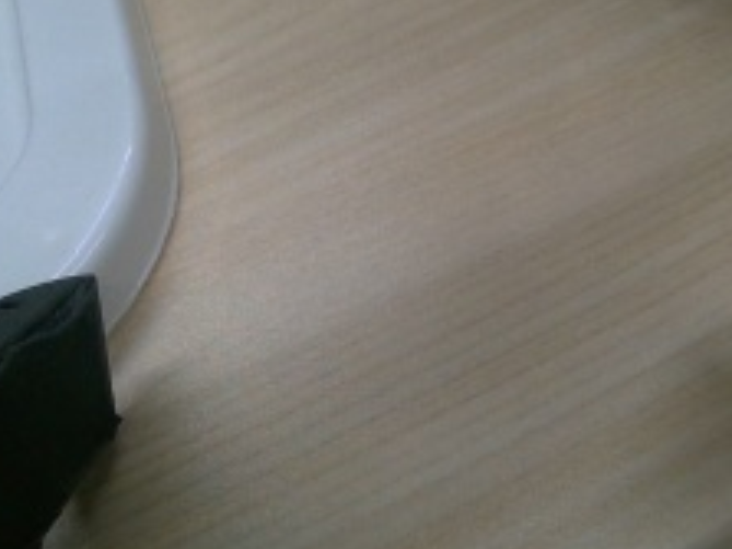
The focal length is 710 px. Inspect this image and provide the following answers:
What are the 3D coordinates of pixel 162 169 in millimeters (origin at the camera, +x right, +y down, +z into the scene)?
(-31, -16, 110)

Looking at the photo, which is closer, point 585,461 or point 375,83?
point 585,461

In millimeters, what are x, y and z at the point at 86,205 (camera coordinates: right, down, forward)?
(-39, -10, 100)

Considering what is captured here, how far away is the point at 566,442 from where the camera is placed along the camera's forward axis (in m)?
0.096

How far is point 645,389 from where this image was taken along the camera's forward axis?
99 mm

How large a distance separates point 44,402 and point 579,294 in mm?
73

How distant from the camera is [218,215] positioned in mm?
113

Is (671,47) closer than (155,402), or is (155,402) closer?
(155,402)

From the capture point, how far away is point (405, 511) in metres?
0.092

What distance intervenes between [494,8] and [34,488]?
10.8 cm

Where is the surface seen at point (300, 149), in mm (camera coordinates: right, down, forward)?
(-11, -21, 118)

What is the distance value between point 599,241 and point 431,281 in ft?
0.088

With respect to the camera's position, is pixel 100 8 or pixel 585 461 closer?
pixel 585 461

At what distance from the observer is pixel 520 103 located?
0.121 meters

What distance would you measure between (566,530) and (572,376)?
21 mm

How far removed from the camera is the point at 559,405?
0.321 ft

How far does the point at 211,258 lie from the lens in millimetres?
109

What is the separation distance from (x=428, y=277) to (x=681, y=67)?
0.062 metres

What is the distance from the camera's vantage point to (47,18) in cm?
11.7

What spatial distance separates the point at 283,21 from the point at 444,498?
88mm

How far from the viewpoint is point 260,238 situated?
0.363ft
